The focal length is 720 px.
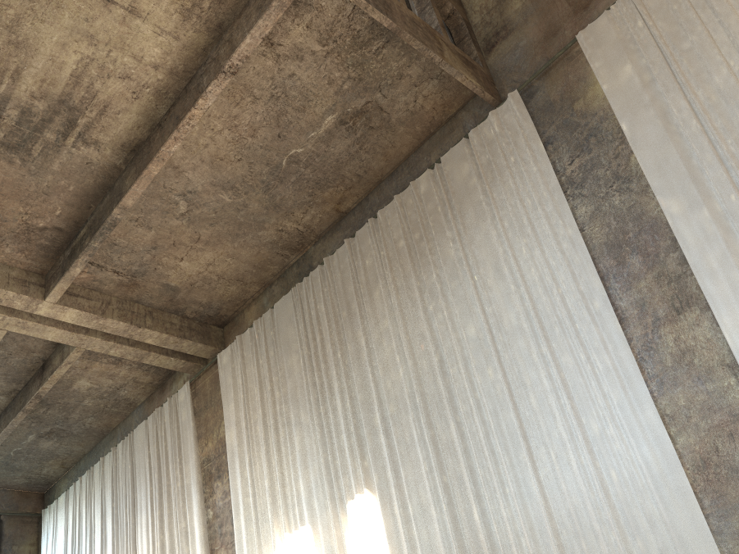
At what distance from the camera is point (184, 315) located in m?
14.3

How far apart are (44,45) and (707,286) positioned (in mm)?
8278

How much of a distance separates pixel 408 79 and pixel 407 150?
1363mm

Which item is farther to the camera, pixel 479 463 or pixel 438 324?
pixel 438 324

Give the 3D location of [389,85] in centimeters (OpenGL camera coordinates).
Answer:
(28, 274, -1084)

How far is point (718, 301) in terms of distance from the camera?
24.1ft

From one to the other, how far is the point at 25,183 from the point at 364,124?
5.15m

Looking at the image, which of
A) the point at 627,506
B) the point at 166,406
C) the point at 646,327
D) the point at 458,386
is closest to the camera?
the point at 627,506

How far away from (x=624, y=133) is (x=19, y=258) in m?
9.59

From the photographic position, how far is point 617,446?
7.63m

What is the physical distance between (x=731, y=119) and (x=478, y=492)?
199 inches

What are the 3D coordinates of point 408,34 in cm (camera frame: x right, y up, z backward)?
(49, 304, -954)

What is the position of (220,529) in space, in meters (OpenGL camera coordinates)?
(-2.76, -4.65, -12.82)

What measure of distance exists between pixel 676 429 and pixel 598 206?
2950mm

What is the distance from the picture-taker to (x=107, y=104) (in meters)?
10.2

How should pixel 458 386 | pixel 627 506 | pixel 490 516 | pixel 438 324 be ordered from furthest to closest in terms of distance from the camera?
pixel 438 324 → pixel 458 386 → pixel 490 516 → pixel 627 506

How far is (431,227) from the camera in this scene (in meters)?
10.9

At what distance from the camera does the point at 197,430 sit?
14.4 metres

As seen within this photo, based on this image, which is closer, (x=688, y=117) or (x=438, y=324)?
(x=688, y=117)

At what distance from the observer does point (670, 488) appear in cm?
707

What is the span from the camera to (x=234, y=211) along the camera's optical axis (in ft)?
40.2

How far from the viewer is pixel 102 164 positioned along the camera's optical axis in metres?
10.9

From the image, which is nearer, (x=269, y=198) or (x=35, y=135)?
(x=35, y=135)
